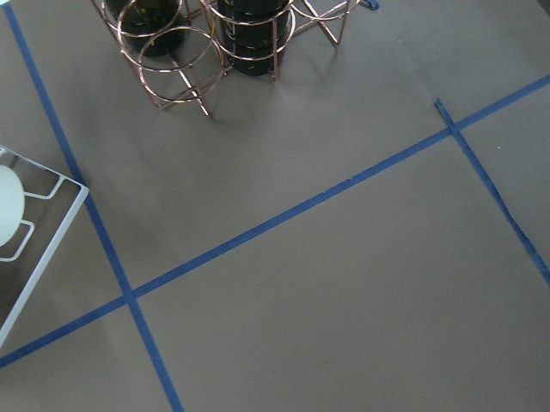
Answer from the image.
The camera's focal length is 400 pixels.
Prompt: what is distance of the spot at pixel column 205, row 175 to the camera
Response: 17.6 inches.

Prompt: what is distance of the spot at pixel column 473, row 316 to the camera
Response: 16.5 inches.

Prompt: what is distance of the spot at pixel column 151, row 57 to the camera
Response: 18.6 inches.

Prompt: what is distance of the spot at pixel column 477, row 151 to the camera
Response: 17.9 inches.

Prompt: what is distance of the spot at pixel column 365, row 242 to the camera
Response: 17.1 inches.

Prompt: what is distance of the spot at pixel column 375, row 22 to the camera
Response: 19.1 inches.

